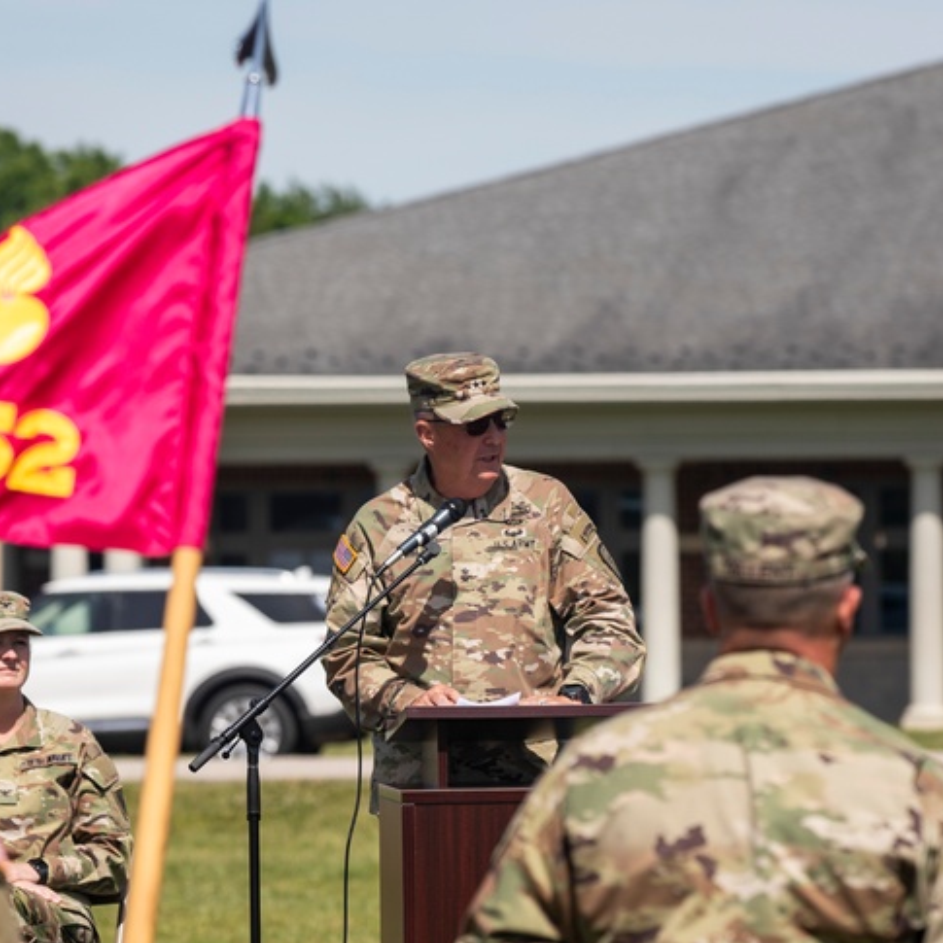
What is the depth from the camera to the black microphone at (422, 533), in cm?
1323.4
